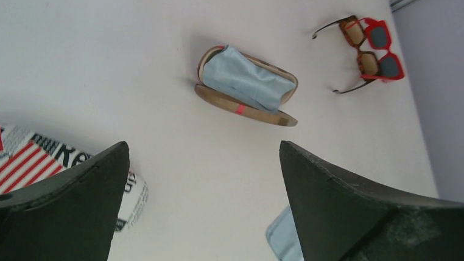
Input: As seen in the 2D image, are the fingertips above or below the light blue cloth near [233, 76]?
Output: below
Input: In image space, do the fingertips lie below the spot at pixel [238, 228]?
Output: no
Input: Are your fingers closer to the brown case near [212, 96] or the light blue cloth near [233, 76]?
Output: brown case
